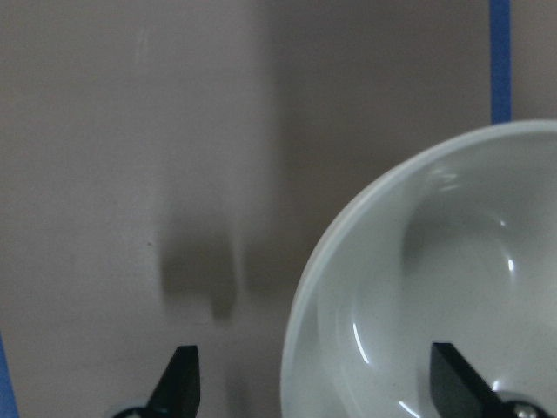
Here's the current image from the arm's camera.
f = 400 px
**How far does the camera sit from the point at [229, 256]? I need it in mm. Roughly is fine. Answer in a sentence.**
It's about 183 mm away.

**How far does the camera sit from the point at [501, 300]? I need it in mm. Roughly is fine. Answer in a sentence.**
It's about 186 mm away.

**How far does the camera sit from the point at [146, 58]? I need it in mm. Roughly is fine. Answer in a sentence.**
It's about 169 mm away.

